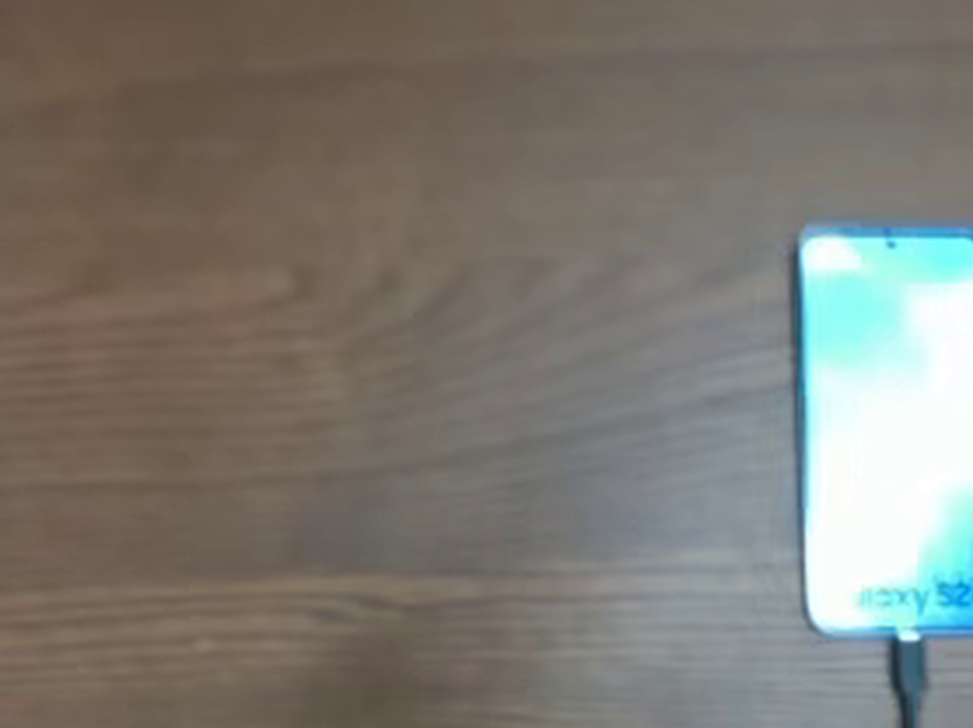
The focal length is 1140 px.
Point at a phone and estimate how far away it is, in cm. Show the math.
Location: (904, 512)
Edge pixels: (896, 230), (908, 636)
Size in pixels = √((908 - 896)² + (636 - 230)²) = 406 px
Real size ≈ 16.0 cm
Distance from the camera = focal length · real size / size in pixels = 1140 · 16.0 / 406 = 44.9 cm
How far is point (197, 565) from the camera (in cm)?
43.2
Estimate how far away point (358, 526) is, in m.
0.436
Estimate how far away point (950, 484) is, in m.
0.437
